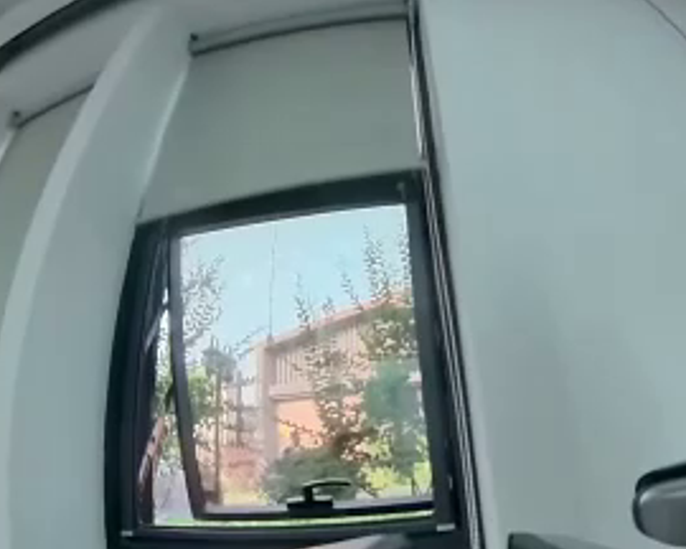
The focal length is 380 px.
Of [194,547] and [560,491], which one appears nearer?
[560,491]

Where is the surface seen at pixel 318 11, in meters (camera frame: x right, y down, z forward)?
(-0.117, -0.868, 1.219)

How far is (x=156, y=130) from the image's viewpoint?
113.0cm

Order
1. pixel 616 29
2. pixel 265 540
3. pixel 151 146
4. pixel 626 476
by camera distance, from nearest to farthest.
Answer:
pixel 626 476
pixel 265 540
pixel 616 29
pixel 151 146

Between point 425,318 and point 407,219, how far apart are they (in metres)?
0.248

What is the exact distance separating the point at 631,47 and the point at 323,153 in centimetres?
77.0

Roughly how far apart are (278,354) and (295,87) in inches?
28.69

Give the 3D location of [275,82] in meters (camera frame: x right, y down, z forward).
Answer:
(-0.209, -0.554, 1.122)

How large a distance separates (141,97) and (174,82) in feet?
0.670

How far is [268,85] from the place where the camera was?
1.124 meters

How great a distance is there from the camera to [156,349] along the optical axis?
38.58 inches

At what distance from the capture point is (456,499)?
22.35 inches

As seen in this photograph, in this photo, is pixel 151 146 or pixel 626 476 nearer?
pixel 626 476

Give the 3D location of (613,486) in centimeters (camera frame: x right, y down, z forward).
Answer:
(31.0, 24.6, 32.6)

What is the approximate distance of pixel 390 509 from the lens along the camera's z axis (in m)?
0.796

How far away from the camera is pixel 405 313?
3.043ft

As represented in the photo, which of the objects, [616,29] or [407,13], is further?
[407,13]

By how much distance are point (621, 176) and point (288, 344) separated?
81.7 centimetres

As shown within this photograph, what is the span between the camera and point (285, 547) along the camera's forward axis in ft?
2.004

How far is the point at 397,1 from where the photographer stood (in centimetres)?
116.4

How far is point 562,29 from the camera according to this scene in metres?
0.744

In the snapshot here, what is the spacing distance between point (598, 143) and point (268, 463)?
100.8 centimetres

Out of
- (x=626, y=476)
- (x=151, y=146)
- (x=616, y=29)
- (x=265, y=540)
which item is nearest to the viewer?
(x=626, y=476)
